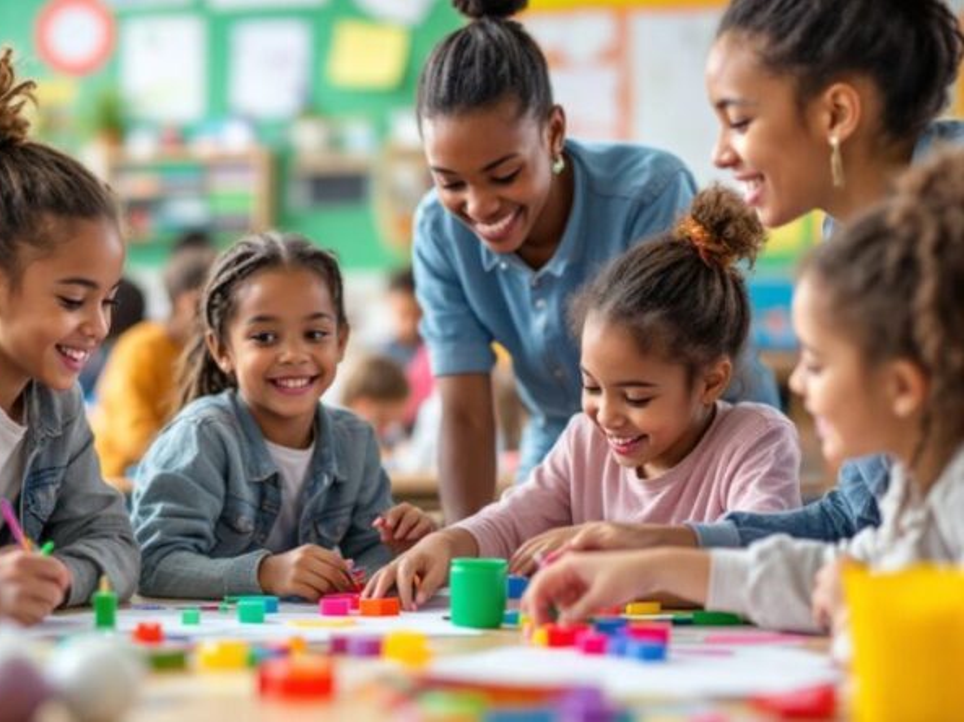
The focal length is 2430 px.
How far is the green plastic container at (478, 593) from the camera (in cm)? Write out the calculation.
Edges: (478, 557), (478, 629)
Real size ≈ 6.1 cm
Size in pixels = 629 - 557 = 72 px
Distance from the camera = focal length * real size / size in pixels = 2430 * 6.1 / 72 = 205.9 cm
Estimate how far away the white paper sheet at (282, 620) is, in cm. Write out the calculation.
Edges: (29, 629), (481, 631)
Real size ≈ 38.7 cm
Size in pixels = sqrt((481 - 29)^2 + (631 - 629)^2) = 452 px
Distance from the camera = focal length * real size / size in pixels = 2430 * 38.7 / 452 = 208.1 cm
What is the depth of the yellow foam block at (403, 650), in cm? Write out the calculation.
Edges: (381, 649), (431, 649)
Real size ≈ 3.8 cm
Size in pixels = 431 - 381 = 50 px
Distance from the camera = focal length * real size / size in pixels = 2430 * 3.8 / 50 = 184.7 cm
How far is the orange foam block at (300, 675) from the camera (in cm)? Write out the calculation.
Edges: (256, 677), (335, 677)
Real size ≈ 5.5 cm
Size in pixels = 335 - 256 = 79 px
Distance from the camera = focal length * real size / size in pixels = 2430 * 5.5 / 79 = 169.2 cm
